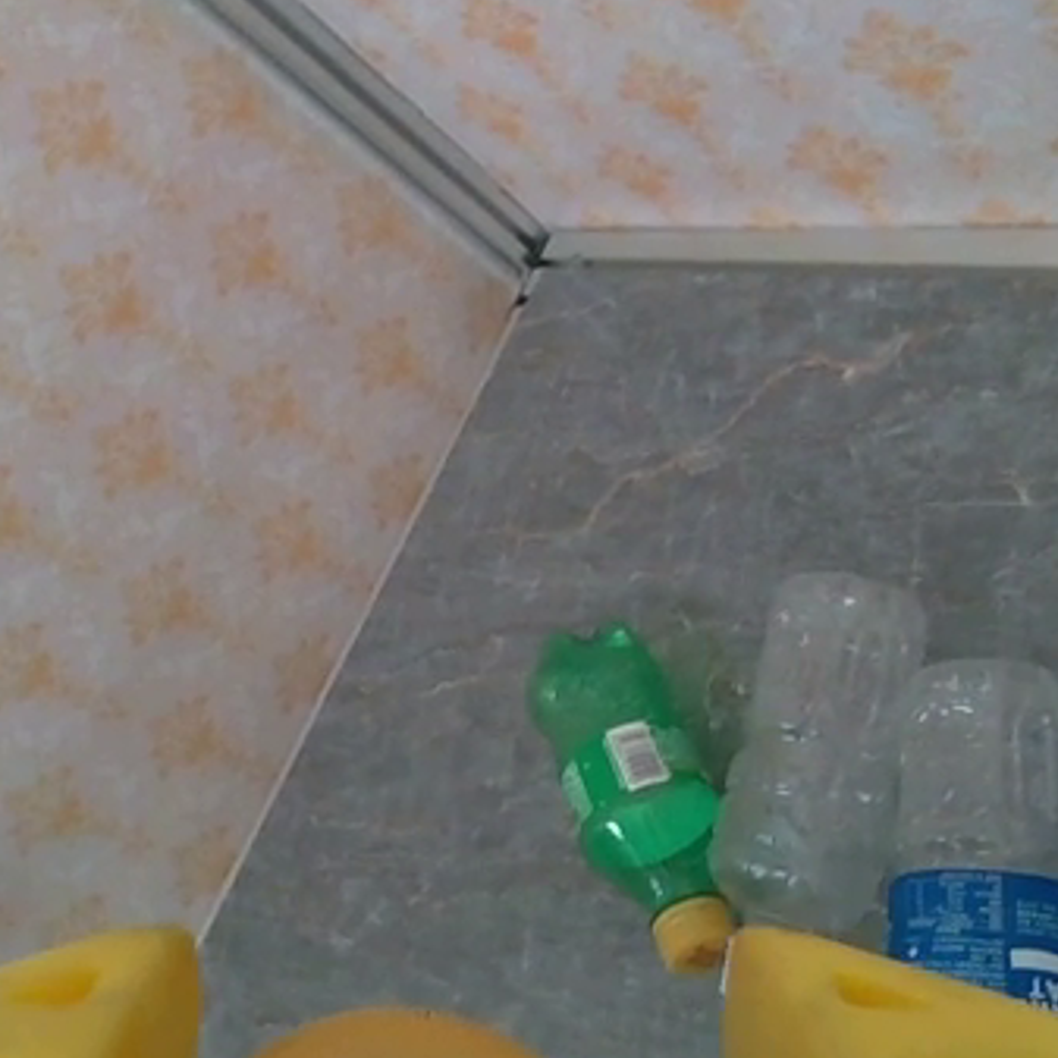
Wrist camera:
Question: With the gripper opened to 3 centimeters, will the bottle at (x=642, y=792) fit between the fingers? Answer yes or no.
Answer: No.

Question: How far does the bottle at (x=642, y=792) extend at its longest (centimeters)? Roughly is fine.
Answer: 15

